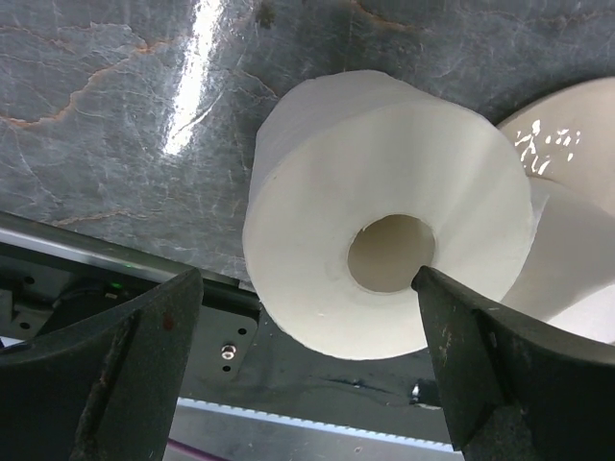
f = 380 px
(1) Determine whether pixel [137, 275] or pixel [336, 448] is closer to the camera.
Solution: pixel [137, 275]
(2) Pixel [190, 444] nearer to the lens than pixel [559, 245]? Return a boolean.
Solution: false
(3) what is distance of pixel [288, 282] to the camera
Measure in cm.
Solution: 14.4 cm
